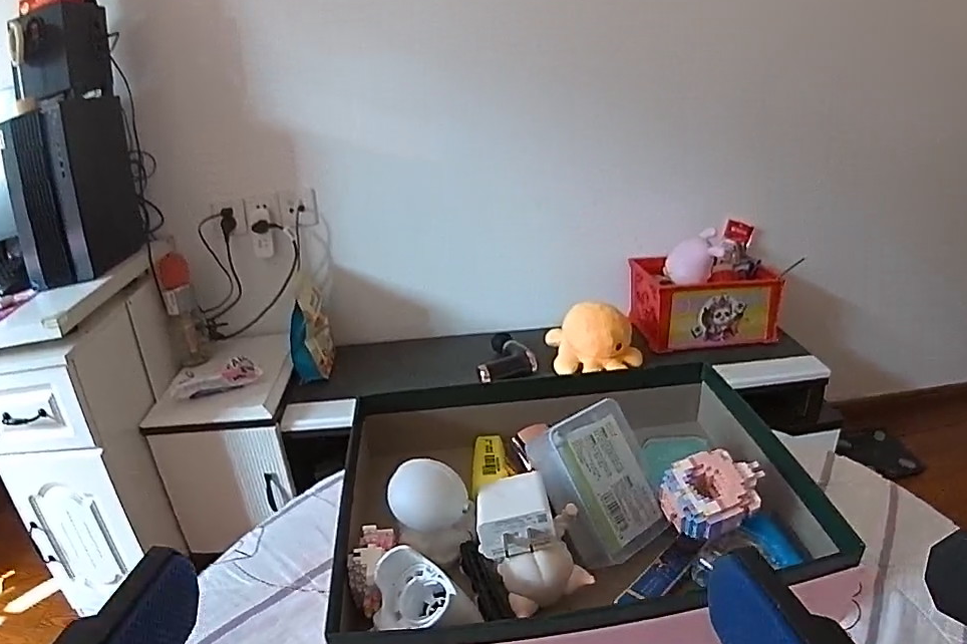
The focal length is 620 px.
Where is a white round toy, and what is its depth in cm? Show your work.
Position in the image: (425, 494)
Endpoints: (413, 458), (451, 564)
Size in pixels = √((451 - 413)² + (564 - 458)²) = 113 px
True size ≈ 6.6 cm
Depth = focal length · true size / size in pixels = 620 · 6.6 / 113 = 36.2 cm
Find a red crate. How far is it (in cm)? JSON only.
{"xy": [721, 313], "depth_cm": 129.2}
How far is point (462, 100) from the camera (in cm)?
128.7
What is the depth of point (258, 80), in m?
1.241
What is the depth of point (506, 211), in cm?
139.5
